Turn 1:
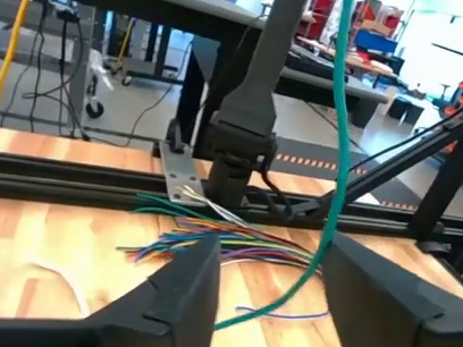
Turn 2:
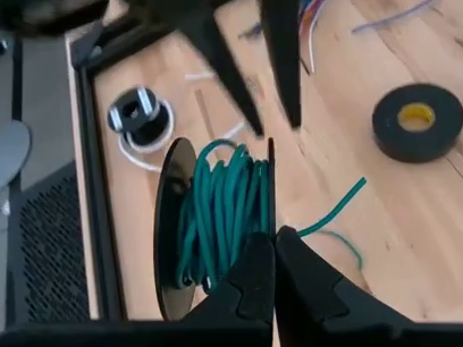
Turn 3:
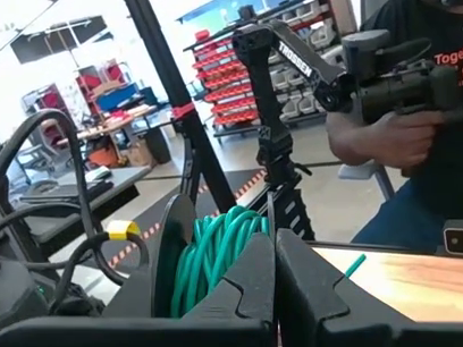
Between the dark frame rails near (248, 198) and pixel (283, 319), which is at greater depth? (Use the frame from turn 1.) The dark frame rails near (248, 198) is the more distant one.
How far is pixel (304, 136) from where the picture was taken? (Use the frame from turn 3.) 3.58 meters.
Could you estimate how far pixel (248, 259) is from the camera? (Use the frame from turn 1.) It's roughly 0.45 meters from the lens.
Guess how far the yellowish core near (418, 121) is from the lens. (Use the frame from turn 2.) Somewhere near 0.33 meters.
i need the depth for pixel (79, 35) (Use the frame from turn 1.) 1.72 meters, roughly.
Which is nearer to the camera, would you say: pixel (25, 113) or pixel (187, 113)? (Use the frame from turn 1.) Pixel (187, 113).
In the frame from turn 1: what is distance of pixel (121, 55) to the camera 3.36 meters from the camera.
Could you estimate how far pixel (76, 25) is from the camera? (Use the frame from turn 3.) Maybe 4.90 meters.
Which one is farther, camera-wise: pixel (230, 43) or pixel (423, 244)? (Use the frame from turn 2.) Looks like pixel (230, 43).
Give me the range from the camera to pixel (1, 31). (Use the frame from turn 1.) Its depth is about 1.85 meters.
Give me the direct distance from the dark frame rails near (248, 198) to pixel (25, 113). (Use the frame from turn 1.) About 2.02 meters apart.
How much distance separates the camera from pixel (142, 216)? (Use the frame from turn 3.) Pixel (142, 216) sits about 3.07 meters away.
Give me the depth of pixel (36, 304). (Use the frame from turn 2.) That's 0.64 meters.
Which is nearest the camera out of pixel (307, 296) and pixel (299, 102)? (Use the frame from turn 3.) Pixel (307, 296), it seems.
